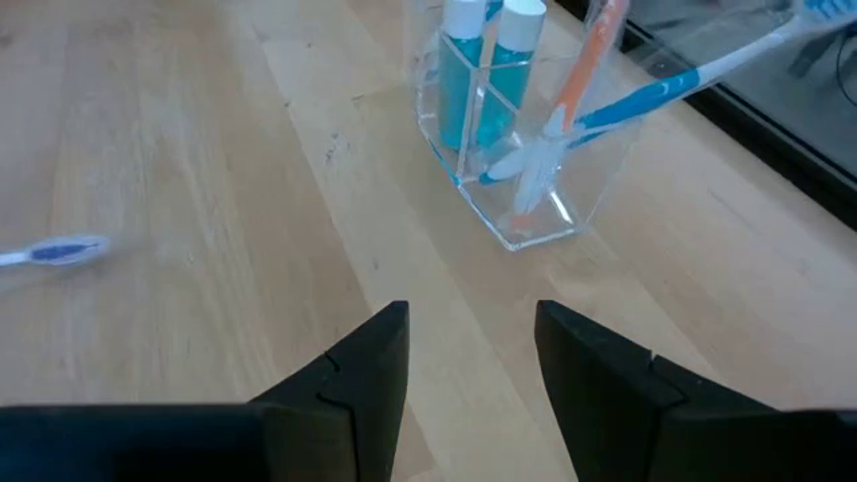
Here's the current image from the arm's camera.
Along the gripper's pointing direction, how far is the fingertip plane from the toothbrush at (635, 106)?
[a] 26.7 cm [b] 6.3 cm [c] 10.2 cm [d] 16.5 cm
c
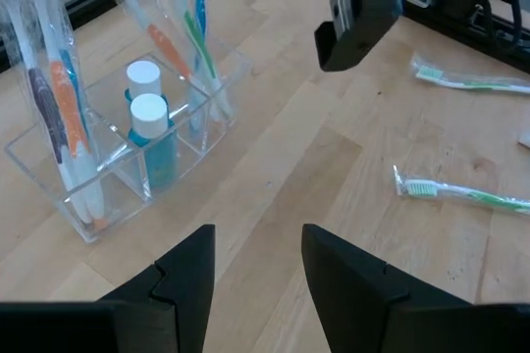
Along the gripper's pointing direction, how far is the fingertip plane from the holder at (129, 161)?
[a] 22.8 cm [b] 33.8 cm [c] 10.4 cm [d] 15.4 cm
c
